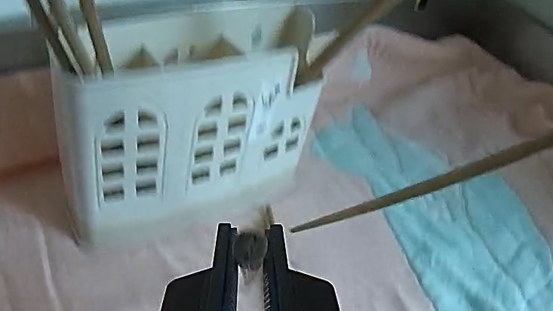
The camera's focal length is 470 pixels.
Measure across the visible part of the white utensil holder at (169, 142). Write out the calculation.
Actual size: about 15.0 cm
Edge pixels: (175, 15), (205, 219)
Apparent size = sqrt((205 - 175)^2 + (219 - 15)^2) = 206 px
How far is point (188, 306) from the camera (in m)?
0.09
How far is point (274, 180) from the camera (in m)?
0.38
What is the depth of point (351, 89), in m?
0.54
